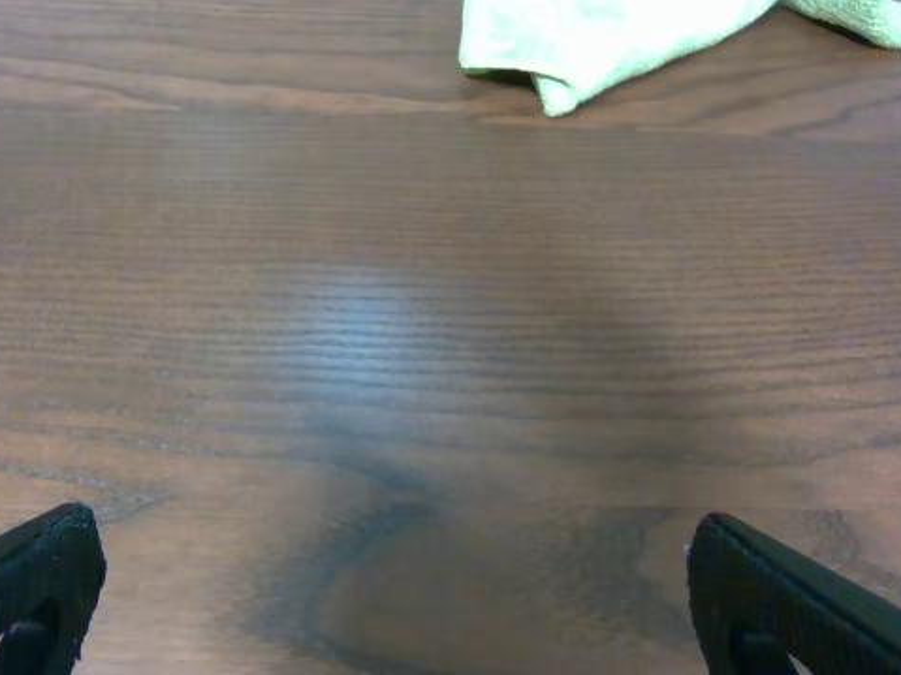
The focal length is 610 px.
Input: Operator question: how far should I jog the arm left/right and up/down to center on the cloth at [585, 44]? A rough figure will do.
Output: 91 mm right, 77 mm up.
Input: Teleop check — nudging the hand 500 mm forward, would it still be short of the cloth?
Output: No.
